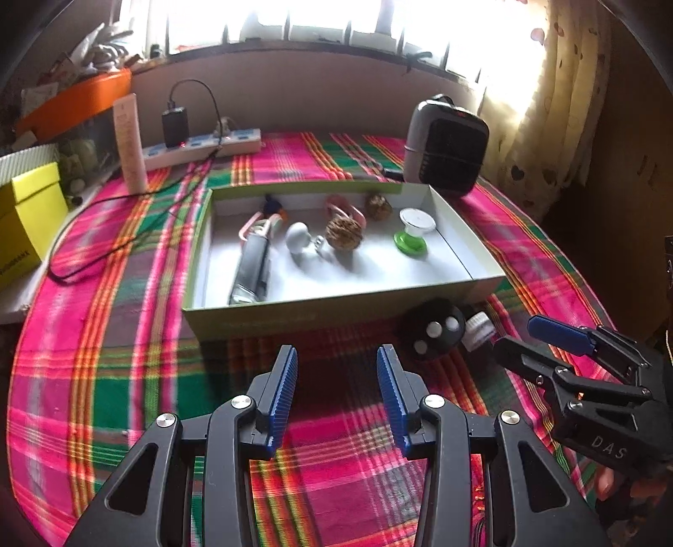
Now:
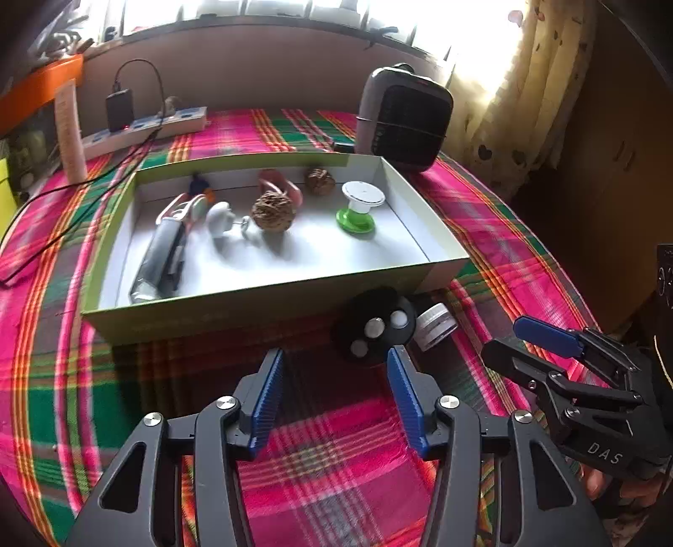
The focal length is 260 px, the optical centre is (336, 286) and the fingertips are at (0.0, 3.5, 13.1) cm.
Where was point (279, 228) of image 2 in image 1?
[350, 248]
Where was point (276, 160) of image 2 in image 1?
[340, 187]
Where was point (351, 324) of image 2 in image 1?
[413, 328]
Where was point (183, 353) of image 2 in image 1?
[271, 349]
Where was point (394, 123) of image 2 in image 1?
[438, 154]
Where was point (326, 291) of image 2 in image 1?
[391, 301]
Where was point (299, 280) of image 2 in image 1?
[368, 292]
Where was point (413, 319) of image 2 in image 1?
[463, 324]
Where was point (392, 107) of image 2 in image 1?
[436, 138]
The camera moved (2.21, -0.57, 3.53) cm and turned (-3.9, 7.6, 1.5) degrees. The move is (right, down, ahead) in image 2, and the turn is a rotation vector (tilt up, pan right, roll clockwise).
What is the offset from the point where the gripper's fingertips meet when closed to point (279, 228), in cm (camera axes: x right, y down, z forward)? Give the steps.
Match in image 1: (350, 248)
Lens distortion: too large to triangulate
Depth ≈ 17.7 cm
Right of the camera ≈ -4.1 cm
Down from the camera ≈ -4.0 cm
From the fingertips = (right, down, depth) − fingertips = (-4.1, -4.0, 17.7) − (0.0, 3.5, 13.1) = (-4.1, -7.5, 4.6) cm
Would the fingertips close on that exact spot? no
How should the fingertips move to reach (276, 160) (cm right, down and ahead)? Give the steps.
Match in image 1: (340, 187)
Lens distortion: too large to triangulate
Depth ≈ 20.7 cm
Right of the camera ≈ -5.3 cm
Down from the camera ≈ -11.2 cm
From the fingertips = (right, down, depth) − fingertips = (-5.3, -11.2, 20.7) − (0.0, 3.5, 13.1) = (-5.3, -14.7, 7.6) cm
Would the fingertips close on that exact spot? no
